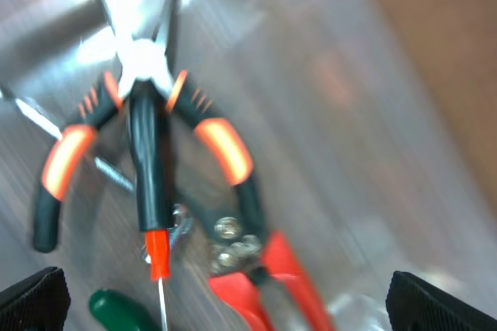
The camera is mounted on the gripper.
Q: Could you tell me how far to the left or right the green screwdriver seen at <122, 315> is from the fingers?
A: 58 mm left
Q: Where is the green screwdriver seen at <122, 315> vertically relative to where my hand is pointing, in the wrist camera image?
A: 79 mm down
Q: Compute the distance along the gripper's forward axis from the finger tips to the green screwdriver seen at <122, 315>.
A: 58 mm
